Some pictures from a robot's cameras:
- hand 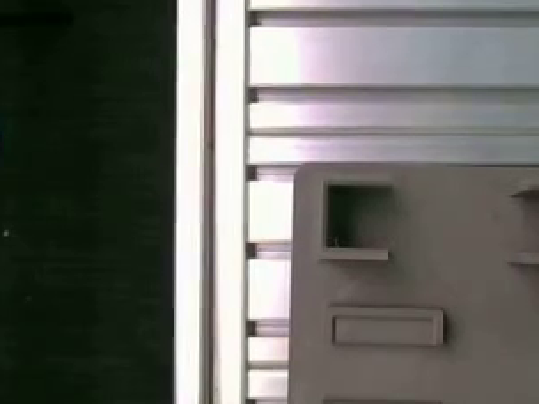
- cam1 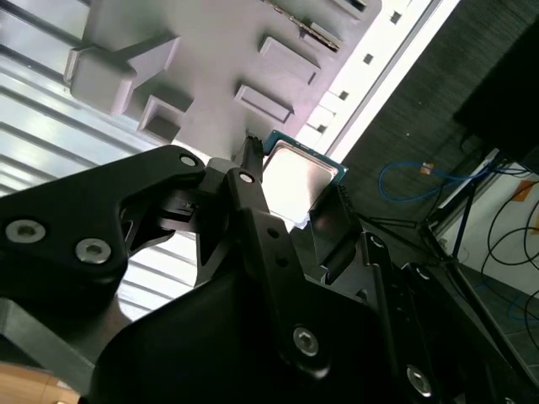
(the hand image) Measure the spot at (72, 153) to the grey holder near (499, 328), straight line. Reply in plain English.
A straight line from the spot at (72, 153) to the grey holder near (499, 328) would be 1.0 metres long.
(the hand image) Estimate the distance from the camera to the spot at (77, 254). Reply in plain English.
The estimated depth of the spot at (77, 254) from the camera is 1.3 metres.
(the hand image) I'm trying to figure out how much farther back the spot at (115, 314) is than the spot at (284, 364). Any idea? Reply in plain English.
Compared with the spot at (284, 364), the spot at (115, 314) is farther from the lens by 0.9 metres.
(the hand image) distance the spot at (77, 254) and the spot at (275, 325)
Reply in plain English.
The estimated distance from the spot at (275, 325) to the spot at (77, 254) is 1.0 metres.
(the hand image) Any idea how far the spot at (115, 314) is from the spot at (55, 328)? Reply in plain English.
Going straight from the spot at (115, 314) to the spot at (55, 328) covers 0.1 metres.
